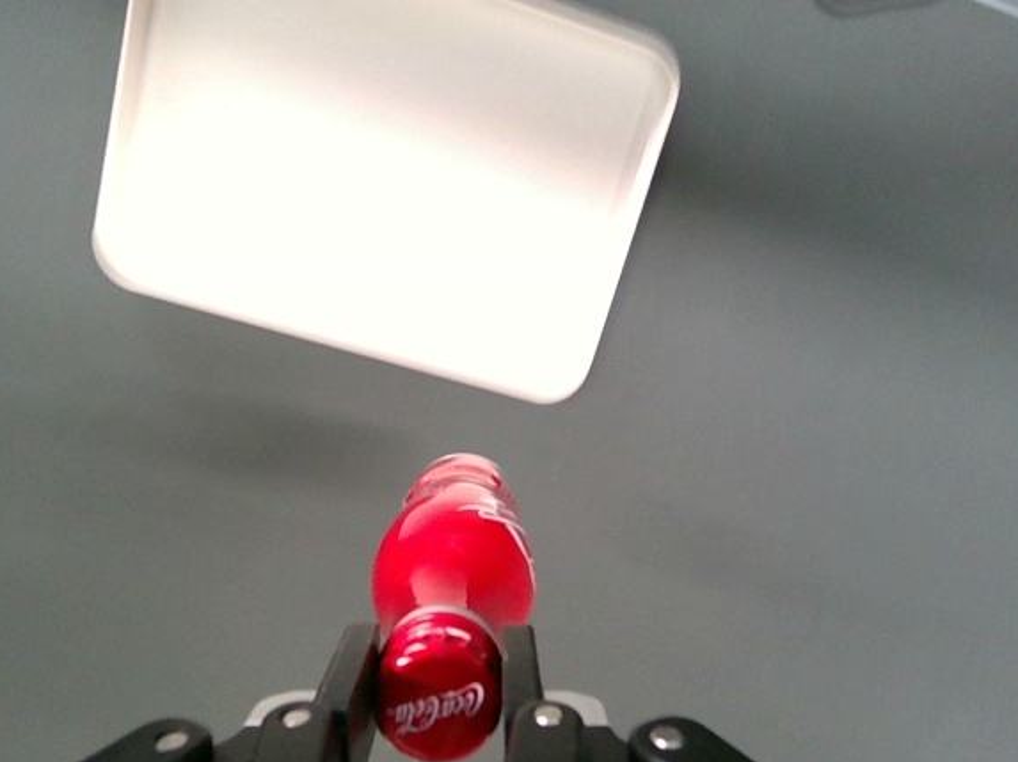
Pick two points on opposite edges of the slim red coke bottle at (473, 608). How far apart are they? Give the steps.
Real span ≈ 4.1 cm
Endpoints: (375, 608), (530, 608)
Apparent span = 530 − 375 = 155 px
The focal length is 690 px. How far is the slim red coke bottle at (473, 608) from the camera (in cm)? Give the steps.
Distance = focal length × real span ÷ apparent span = 690 × 4.1 ÷ 155 = 18.3 cm
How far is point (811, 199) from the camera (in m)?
0.516
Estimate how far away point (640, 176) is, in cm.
50.3
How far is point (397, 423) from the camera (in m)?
0.543
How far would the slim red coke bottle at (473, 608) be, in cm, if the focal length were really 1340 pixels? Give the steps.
Distance = focal length × real span ÷ apparent span = 1340 × 4.1 ÷ 155 = 35.4 cm
